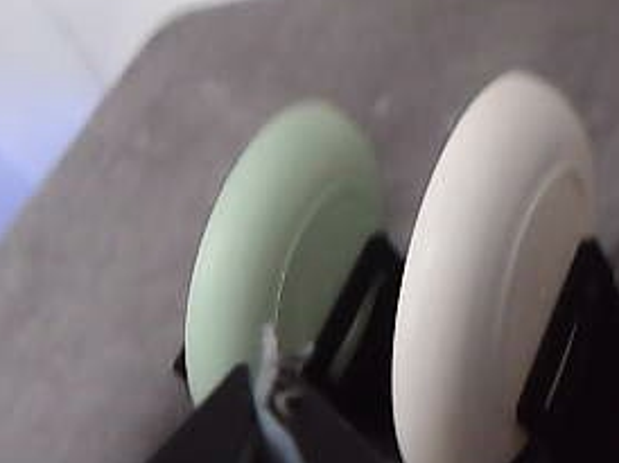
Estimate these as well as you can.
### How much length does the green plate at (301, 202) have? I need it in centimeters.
16.8 cm, roughly.

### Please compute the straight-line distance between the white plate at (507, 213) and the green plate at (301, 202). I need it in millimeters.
Somewhere around 138 mm.

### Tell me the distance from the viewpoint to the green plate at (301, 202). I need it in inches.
Looks like 20.6 in.

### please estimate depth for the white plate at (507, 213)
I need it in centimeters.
Somewhere near 41.1 cm.

